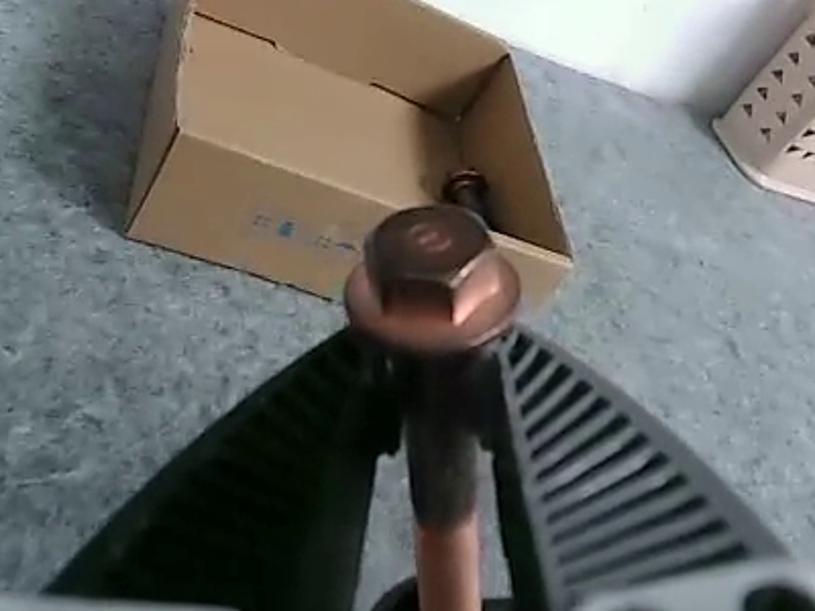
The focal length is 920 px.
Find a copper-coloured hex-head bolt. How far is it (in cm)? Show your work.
Location: (432, 290)
Endpoints: (349, 280), (518, 280)
Size in the image = 518 − 349 = 169 px
True size ≈ 2.2 cm
Depth = focal length × true size / size in the image = 920 × 2.2 / 169 = 12.0 cm
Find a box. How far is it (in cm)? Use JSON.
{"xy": [318, 98], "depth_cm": 42.3}
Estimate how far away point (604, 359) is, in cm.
39.9
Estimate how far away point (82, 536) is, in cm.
22.7
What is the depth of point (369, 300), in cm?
11.6
